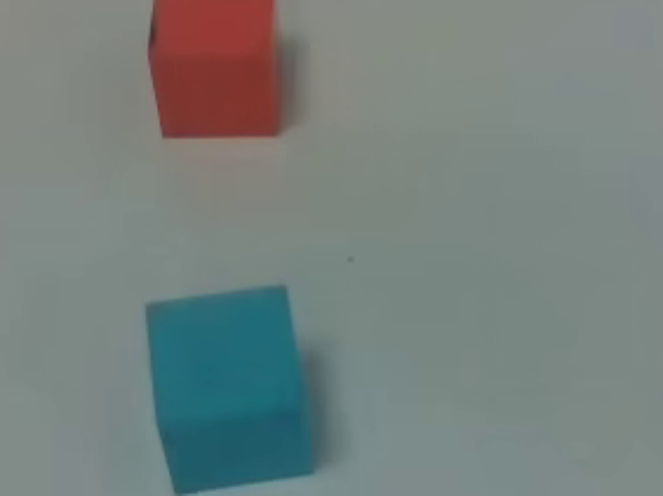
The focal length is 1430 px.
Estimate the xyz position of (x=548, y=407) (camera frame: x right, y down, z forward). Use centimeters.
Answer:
(6.3, 4.6, 41.3)

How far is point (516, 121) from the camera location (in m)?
0.488

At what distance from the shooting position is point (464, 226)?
18.03 inches

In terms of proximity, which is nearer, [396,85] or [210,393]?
[210,393]

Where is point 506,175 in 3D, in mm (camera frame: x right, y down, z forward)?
(57, -24, 472)

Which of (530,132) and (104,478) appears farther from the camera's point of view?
(530,132)

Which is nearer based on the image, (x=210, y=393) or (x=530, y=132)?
(x=210, y=393)

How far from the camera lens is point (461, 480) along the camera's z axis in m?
0.397

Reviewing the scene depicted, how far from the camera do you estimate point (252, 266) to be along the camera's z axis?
1.477 ft

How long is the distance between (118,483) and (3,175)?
130mm

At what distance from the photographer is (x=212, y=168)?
1.569 feet

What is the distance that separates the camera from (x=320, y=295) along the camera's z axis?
0.442 metres

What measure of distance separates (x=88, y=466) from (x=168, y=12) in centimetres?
15.3

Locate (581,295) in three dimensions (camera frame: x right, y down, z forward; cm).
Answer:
(7.7, 1.4, 43.9)

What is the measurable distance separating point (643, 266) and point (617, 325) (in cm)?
2.5

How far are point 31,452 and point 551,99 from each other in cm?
21.3

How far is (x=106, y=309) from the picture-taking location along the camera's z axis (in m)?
0.441

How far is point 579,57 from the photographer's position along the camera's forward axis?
0.508m

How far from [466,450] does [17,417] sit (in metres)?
0.131

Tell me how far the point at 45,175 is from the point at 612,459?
0.684 feet

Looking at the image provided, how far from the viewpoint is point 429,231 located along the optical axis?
1.502 ft
